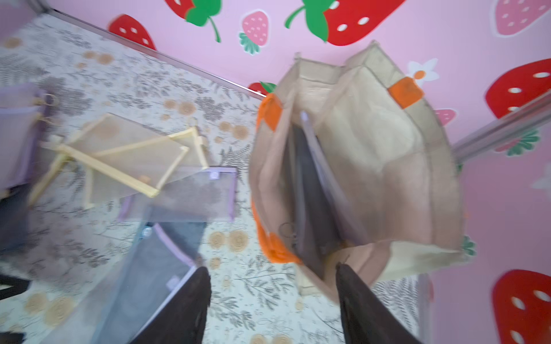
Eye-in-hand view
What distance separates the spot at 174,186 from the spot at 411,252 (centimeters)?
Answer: approximately 40.9 cm
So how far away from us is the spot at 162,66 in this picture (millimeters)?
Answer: approximately 528 mm
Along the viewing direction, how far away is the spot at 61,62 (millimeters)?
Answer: approximately 482 mm
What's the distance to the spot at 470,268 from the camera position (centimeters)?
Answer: approximately 37.5 cm
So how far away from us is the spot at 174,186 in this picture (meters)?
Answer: approximately 0.407 m
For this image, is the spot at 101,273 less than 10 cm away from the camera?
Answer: no
